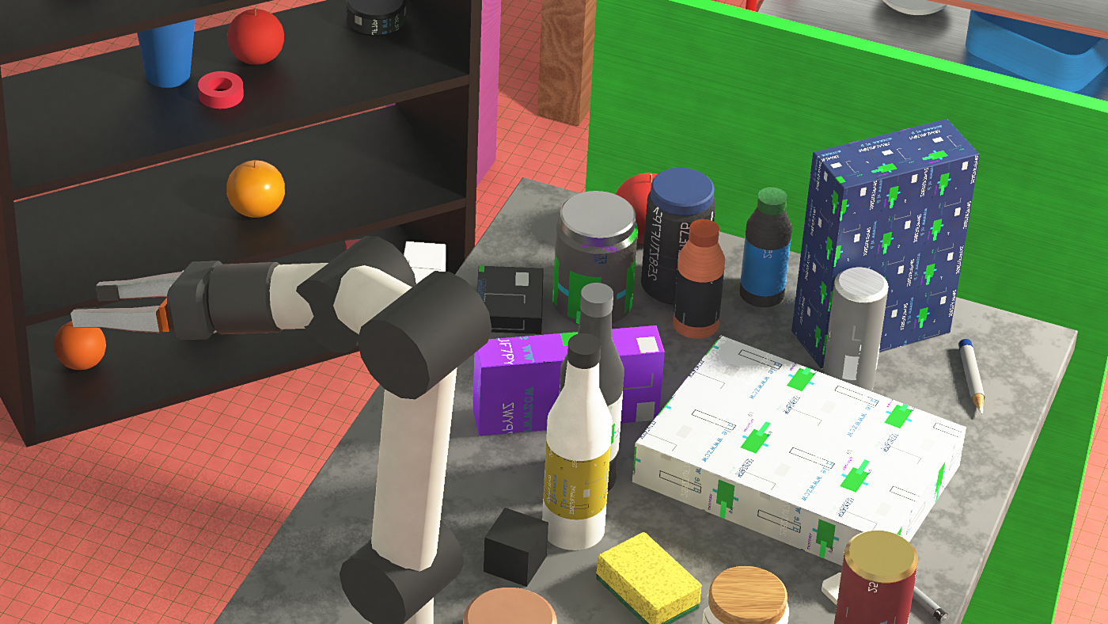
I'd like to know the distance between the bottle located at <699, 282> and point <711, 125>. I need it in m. 0.45 m.
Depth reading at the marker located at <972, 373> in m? 2.98 m.
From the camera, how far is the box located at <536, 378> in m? 2.86 m.
